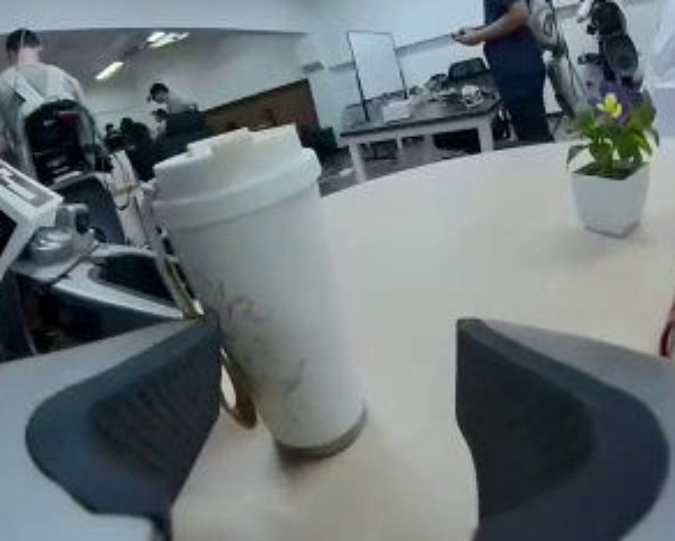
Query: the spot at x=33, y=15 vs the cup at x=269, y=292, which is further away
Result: spot at x=33, y=15
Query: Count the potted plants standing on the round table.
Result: There is one potted plant on the table.
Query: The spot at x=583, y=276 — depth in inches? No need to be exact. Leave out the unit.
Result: 12
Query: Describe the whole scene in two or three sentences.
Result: Two dark gripper fingers reach over a pale, curved tabletop holding a white lidded tumbler and a small flowering plant in a white pot. Behind it is a busy indoor workspace with several people, a whiteboard and a cluttered table. Some robotic-looking equipment is visible on the left.
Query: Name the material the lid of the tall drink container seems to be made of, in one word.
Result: Plastic
